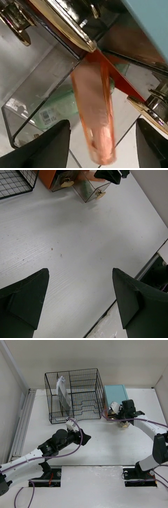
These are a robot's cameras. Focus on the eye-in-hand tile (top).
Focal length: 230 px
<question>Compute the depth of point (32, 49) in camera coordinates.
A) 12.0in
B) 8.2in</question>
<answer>B) 8.2in</answer>
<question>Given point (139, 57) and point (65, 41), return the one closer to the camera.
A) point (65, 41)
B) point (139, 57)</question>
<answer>B) point (139, 57)</answer>
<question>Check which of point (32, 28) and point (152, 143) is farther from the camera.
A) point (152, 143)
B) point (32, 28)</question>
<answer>B) point (32, 28)</answer>
